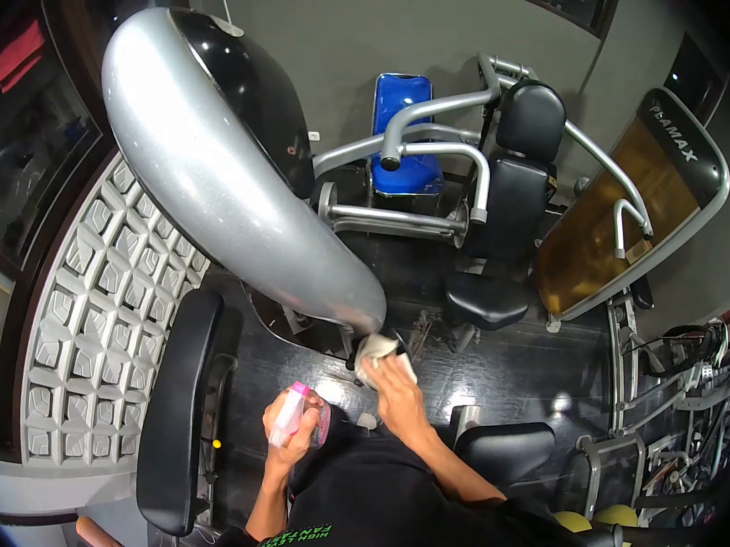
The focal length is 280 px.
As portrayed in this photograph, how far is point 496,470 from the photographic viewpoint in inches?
27.46

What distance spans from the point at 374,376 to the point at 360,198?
1.52 meters

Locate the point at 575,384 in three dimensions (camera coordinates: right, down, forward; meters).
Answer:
(1.400, 0.714, 1.349)

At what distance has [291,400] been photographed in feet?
0.96

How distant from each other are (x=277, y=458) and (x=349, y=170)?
73.92 inches

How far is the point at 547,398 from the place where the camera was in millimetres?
1336

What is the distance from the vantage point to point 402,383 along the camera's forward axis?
436 mm

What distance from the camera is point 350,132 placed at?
1.71 metres

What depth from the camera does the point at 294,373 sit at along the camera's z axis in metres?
1.39

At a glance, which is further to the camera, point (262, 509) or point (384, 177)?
point (384, 177)

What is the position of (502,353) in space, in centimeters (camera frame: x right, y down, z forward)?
(81.6, 46.4, 146.5)

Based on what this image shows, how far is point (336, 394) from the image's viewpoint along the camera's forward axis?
1.33 m

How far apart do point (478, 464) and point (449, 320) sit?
98.4cm

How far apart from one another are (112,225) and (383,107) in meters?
1.50

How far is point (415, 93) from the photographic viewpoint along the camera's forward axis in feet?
4.33

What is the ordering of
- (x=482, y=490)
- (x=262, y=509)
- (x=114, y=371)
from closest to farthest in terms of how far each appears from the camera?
1. (x=262, y=509)
2. (x=482, y=490)
3. (x=114, y=371)

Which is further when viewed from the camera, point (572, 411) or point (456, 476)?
point (572, 411)

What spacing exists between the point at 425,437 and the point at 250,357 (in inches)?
49.67

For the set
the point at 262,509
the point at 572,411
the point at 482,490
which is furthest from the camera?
the point at 572,411

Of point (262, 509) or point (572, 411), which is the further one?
point (572, 411)

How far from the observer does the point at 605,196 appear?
3.712 ft

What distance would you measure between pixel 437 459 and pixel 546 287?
1.58m

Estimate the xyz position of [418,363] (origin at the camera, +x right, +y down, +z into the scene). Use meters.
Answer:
(0.290, 0.479, 1.427)
